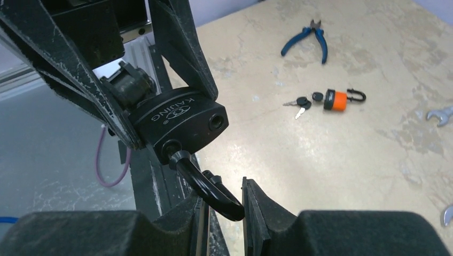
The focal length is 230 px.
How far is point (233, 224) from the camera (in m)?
0.430
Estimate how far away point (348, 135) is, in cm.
47.6
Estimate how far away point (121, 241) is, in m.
0.032
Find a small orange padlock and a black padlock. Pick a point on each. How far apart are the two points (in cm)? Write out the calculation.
Small orange padlock: pixel (335, 100), depth: about 49.5 cm
Black padlock: pixel (180, 118), depth: about 14.2 cm
Offset in the image plane: about 26.2 cm
Depth offset = 49.5 - 14.2 = 35.3 cm
Straight-line distance = sqrt(offset in the image plane^2 + depth offset^2) = sqrt(26.2^2 + 35.3^2) = 44.0 cm
